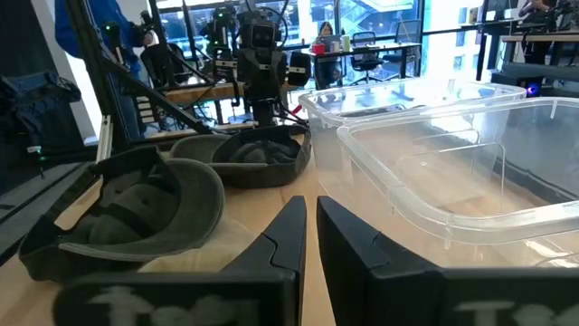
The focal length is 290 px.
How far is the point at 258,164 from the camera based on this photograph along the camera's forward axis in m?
0.483

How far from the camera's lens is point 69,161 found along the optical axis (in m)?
0.736

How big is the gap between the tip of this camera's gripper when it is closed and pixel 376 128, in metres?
0.212

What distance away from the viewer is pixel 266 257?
62 mm

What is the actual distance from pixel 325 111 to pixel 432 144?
13.0 centimetres

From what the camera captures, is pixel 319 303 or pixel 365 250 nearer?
pixel 365 250

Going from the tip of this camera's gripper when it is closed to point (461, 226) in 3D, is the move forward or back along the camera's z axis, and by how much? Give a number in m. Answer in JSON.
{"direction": "forward", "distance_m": 0.029}

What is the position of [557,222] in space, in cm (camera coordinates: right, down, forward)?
(13.0, 2.8, 14.1)

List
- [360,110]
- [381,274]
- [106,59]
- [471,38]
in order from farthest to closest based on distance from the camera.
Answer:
1. [471,38]
2. [106,59]
3. [360,110]
4. [381,274]

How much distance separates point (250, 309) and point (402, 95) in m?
0.520

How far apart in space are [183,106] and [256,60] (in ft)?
4.391

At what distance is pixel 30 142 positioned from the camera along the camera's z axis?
71.6cm

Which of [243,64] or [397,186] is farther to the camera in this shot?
[243,64]

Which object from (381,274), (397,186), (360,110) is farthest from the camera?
(360,110)

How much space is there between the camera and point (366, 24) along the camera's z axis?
4.070m

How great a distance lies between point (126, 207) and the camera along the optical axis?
14.52 inches

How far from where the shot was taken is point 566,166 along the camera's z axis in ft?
1.057

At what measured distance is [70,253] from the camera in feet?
0.996

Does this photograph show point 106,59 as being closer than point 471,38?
Yes

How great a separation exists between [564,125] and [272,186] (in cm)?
38.0

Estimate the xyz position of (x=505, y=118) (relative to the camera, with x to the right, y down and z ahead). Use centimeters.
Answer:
(26.0, -5.5, 34.8)

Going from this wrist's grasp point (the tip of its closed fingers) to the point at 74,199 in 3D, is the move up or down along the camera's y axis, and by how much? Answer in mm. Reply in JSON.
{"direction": "down", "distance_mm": 46}

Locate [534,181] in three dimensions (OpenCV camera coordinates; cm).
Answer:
(30.5, 2.2, 36.1)

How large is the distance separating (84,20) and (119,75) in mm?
122

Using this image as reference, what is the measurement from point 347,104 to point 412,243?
1.048ft

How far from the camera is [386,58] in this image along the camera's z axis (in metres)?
4.242

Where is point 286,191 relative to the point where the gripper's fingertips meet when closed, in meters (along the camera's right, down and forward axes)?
(-0.013, 0.027, 0.378)
